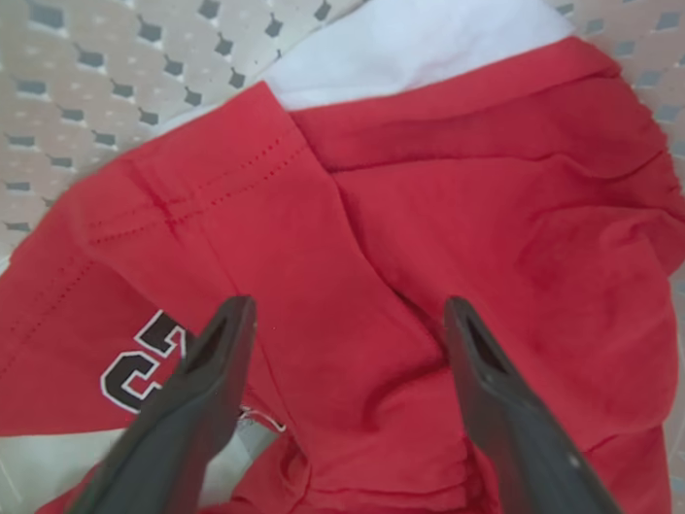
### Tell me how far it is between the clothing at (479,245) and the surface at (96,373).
120 millimeters

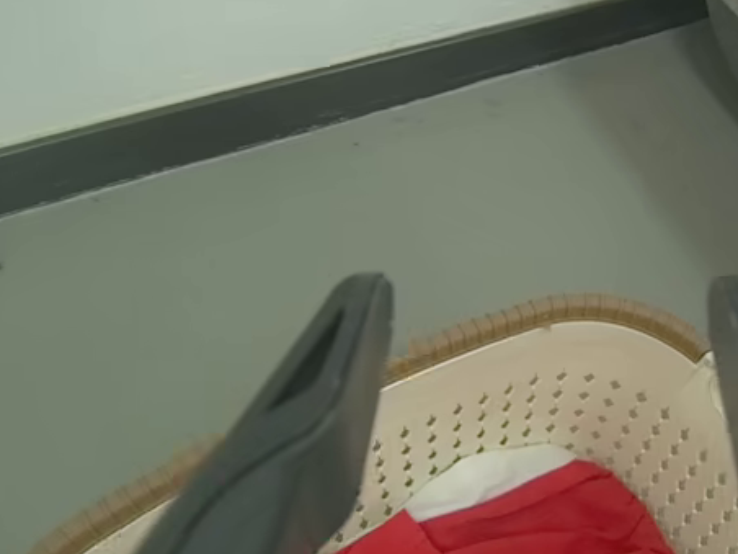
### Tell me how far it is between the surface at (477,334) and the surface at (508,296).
183 millimeters

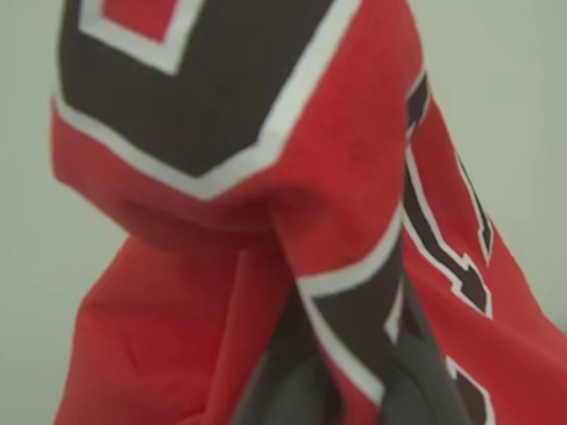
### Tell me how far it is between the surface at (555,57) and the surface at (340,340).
533 millimeters

